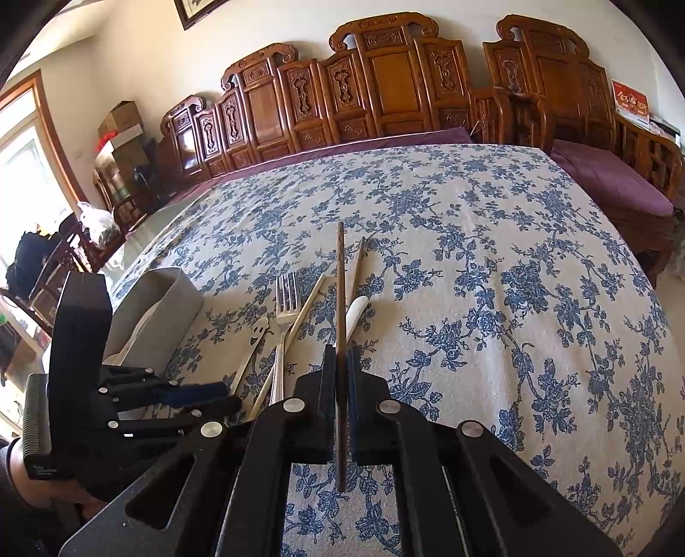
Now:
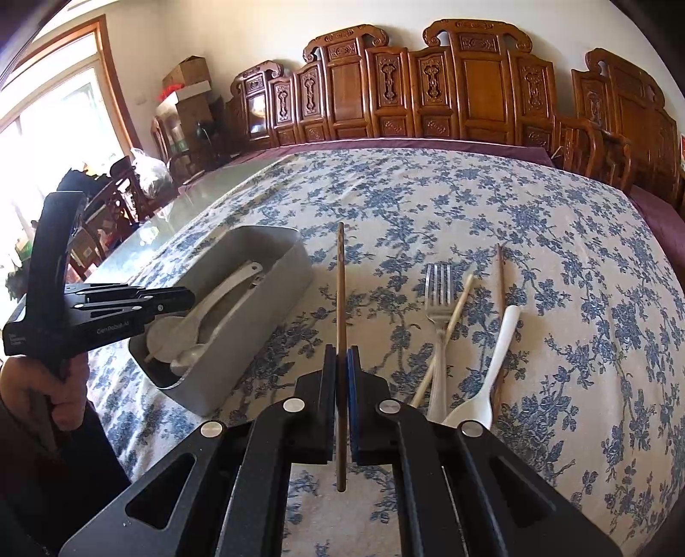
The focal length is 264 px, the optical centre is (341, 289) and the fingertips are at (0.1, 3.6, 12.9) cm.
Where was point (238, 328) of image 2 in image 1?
[142, 356]
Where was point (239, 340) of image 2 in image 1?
[149, 365]
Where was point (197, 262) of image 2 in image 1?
[119, 310]
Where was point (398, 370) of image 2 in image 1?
[251, 373]
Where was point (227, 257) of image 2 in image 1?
[143, 300]
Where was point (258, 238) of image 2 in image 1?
[161, 279]
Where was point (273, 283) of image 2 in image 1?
[163, 317]
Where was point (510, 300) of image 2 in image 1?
[364, 291]
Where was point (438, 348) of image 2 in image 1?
[280, 350]
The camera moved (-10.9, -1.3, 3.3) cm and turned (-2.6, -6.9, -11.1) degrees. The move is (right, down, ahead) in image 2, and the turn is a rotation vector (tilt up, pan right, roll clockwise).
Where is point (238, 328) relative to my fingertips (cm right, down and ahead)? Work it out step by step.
Same point in image 1: (142, 356)
Lens distortion: too large to triangulate
Depth ~ 20.4 cm
Right of the camera ~ -8.4 cm
Down from the camera ~ 3.2 cm
From the fingertips = (right, down, depth) - fingertips = (-8.4, 3.2, 20.4) - (0.1, 3.6, 12.9) = (-8.5, -0.4, 7.5) cm
Would closing now pinch that exact spot? no
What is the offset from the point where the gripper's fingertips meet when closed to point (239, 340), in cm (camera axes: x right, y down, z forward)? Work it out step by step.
Same point in image 1: (149, 365)
Lens distortion: too large to triangulate
Depth ~ 20.7 cm
Right of the camera ~ -8.5 cm
Down from the camera ~ 4.3 cm
From the fingertips = (right, down, depth) - fingertips = (-8.5, 4.3, 20.7) - (0.1, 3.6, 12.9) = (-8.6, 0.7, 7.8) cm
Would closing now pinch that exact spot? no
